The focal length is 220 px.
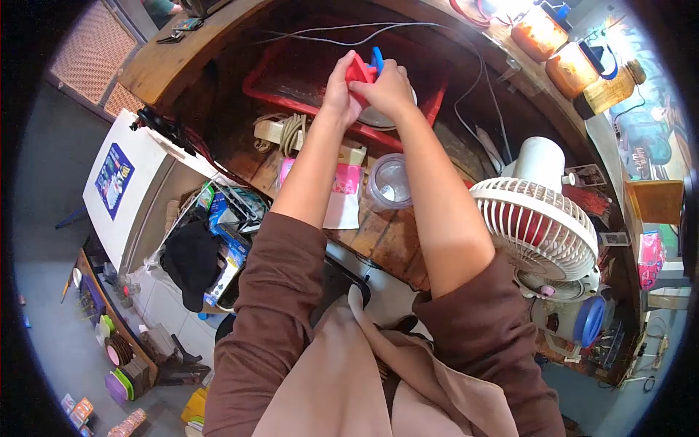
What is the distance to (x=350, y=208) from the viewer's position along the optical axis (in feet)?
1.418

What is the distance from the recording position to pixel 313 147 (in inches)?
11.08

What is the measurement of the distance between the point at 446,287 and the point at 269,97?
41.9cm

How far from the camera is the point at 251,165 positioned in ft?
1.446

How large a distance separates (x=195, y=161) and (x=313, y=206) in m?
0.704

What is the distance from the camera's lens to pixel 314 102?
0.360m

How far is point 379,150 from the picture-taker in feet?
1.520

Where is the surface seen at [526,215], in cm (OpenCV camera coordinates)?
(21.0, -1.2, 21.6)

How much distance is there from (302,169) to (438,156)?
16.9 centimetres

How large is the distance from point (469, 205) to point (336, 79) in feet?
0.787

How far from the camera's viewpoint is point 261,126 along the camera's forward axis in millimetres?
379

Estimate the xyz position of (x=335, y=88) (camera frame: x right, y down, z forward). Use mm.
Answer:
(-28, -190, 269)

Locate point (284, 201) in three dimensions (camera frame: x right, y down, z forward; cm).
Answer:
(-9.1, -3.1, 27.4)

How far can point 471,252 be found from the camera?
0.186 metres

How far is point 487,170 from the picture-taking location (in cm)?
49.6

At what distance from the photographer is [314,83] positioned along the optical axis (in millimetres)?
361

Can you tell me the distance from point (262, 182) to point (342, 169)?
176mm
